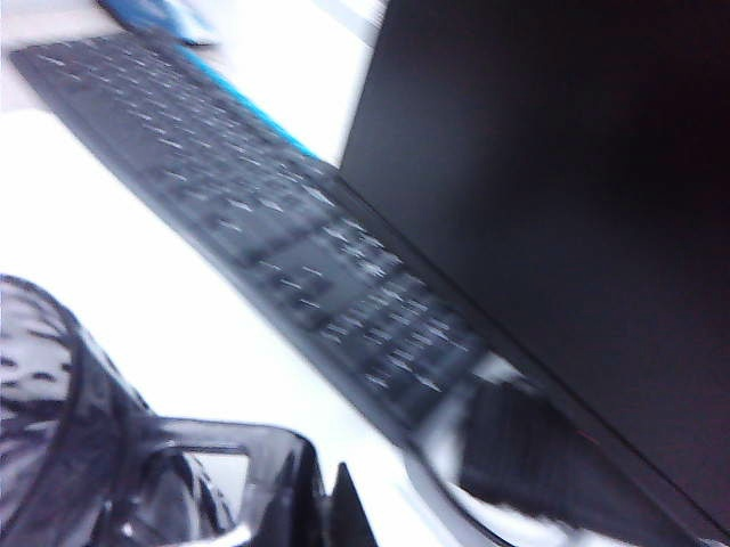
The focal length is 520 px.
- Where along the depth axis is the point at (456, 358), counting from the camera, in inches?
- approximately 13.3 in
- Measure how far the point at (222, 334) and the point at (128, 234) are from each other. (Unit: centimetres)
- approximately 10.7 cm
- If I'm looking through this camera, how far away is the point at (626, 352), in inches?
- approximately 8.7 in
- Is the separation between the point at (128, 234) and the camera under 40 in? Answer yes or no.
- yes
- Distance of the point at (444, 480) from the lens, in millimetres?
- approximately 296 mm
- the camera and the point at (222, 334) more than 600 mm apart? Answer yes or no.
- no
